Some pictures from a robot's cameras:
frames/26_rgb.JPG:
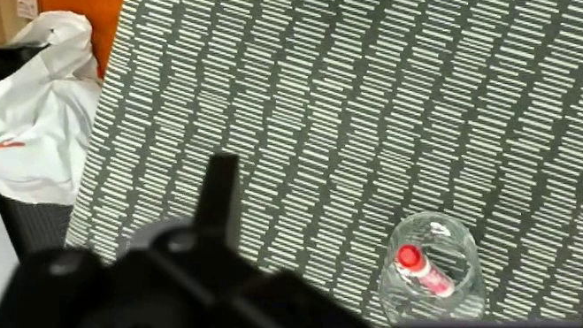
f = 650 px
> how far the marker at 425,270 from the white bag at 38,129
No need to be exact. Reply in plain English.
About 0.80m, straight-line.
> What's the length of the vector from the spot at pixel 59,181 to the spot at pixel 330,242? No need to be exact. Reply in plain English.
It comes to 0.71m.
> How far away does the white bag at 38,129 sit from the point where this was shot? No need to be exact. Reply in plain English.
Around 1.09m.
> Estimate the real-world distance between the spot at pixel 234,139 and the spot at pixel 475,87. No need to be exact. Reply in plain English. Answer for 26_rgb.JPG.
It's about 0.22m.
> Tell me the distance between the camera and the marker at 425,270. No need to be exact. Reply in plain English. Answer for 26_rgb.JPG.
It's about 0.50m away.
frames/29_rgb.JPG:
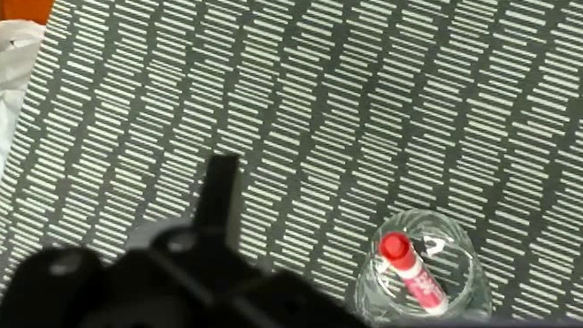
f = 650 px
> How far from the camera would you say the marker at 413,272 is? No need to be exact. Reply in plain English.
I'd say 0.40m.
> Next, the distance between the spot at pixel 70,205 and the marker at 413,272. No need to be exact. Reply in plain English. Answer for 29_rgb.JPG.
About 0.28m apart.
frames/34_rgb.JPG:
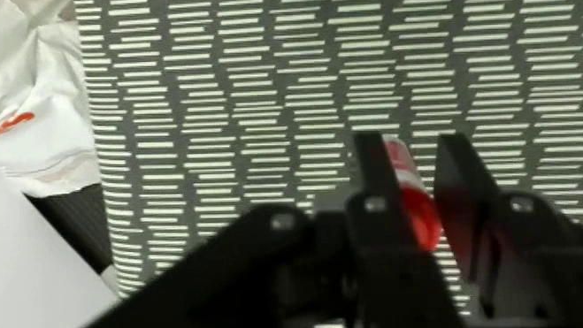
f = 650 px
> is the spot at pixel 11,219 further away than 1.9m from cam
no
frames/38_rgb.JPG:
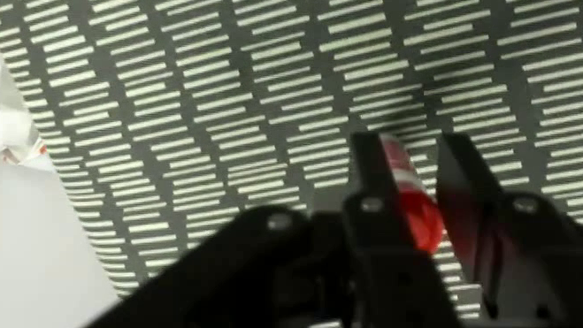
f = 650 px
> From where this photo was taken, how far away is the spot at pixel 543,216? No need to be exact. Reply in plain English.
It's roughly 0.13m from the lens.
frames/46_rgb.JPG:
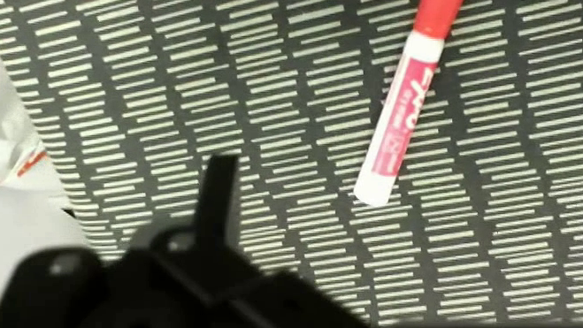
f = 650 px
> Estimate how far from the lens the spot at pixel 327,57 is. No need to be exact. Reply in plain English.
Close to 0.32m.
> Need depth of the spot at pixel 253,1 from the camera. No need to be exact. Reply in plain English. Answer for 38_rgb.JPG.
Roughly 0.27m.
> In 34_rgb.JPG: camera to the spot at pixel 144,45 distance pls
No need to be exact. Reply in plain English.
Close to 0.39m.
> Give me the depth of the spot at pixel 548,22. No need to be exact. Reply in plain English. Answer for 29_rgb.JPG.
Maybe 0.45m.
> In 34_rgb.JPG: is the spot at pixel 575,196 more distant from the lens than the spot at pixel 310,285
yes
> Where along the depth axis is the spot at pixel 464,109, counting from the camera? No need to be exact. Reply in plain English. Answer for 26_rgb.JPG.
I'd say 0.55m.
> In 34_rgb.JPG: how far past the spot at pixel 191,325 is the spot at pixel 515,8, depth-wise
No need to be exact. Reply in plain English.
Something like 0.26m.
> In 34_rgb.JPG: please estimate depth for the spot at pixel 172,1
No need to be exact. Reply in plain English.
It's 0.38m away.
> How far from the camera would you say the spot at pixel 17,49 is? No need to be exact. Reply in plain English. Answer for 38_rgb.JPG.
That's 0.31m.
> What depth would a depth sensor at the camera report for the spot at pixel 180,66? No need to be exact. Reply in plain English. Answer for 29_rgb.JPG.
Maybe 0.49m.
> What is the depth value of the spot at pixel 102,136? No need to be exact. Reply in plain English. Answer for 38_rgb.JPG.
0.32m.
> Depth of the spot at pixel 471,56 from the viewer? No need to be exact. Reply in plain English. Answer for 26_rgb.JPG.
It's roughly 0.54m from the lens.
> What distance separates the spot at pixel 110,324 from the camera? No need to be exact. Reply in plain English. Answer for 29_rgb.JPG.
0.11m, roughly.
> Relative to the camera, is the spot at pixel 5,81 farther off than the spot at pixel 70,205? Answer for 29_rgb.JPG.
yes
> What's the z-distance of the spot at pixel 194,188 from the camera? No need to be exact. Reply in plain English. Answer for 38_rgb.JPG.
Around 0.32m.
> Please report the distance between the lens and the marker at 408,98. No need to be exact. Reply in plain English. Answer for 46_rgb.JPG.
Its depth is about 0.31m.
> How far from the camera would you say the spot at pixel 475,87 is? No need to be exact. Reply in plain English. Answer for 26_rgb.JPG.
The spot at pixel 475,87 sits about 0.55m away.
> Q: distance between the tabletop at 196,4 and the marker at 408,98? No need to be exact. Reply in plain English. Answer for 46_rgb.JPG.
I'd say 0.11m.
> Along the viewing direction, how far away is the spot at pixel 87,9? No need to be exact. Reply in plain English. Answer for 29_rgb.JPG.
Roughly 0.50m from the viewpoint.
